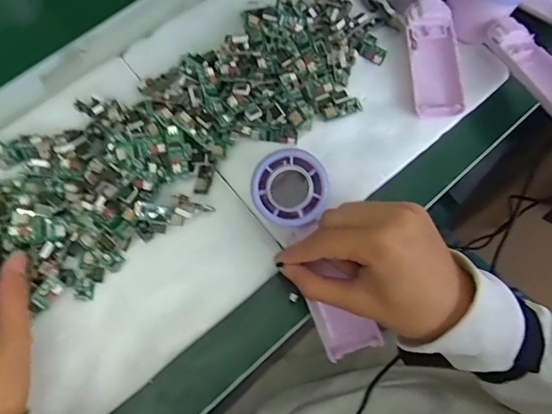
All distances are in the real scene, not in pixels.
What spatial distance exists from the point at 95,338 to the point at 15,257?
0.084 m

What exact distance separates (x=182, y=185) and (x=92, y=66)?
0.152 metres

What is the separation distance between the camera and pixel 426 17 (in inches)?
15.27

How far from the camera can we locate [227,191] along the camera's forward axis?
1.233 ft

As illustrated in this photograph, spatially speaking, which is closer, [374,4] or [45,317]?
[45,317]

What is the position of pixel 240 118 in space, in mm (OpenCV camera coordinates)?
(-30, -76, 374)

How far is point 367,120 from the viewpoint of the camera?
1.291 feet

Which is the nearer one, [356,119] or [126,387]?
[126,387]

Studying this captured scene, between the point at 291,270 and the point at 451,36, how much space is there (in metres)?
0.254

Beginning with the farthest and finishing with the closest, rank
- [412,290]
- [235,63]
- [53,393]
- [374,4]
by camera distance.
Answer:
[374,4] > [235,63] > [53,393] > [412,290]

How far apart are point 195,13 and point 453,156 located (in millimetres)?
298

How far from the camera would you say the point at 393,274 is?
0.286m

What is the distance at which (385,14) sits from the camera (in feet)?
1.344

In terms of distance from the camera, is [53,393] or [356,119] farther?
[356,119]

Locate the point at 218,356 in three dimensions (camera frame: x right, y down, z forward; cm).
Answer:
(-4.7, 12.1, 36.8)

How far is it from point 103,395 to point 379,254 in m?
0.224

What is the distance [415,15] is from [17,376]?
16.22 inches

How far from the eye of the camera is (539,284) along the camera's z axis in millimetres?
563

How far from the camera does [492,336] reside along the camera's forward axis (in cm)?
30.0

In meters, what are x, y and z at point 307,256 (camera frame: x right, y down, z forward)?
(0.022, 0.035, 0.320)

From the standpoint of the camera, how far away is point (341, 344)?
35.1cm

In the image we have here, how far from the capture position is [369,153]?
392mm

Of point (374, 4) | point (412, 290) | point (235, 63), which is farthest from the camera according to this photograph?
point (374, 4)
